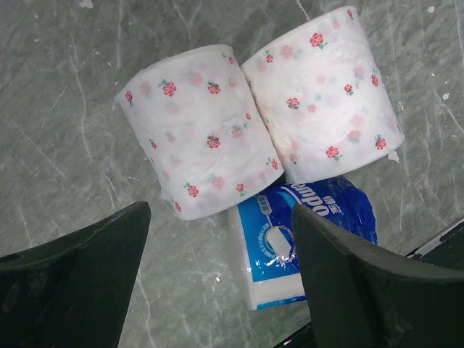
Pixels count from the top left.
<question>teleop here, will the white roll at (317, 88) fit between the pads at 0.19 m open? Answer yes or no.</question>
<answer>yes</answer>
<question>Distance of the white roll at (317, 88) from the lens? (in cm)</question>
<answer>approximately 20.9 cm</answer>
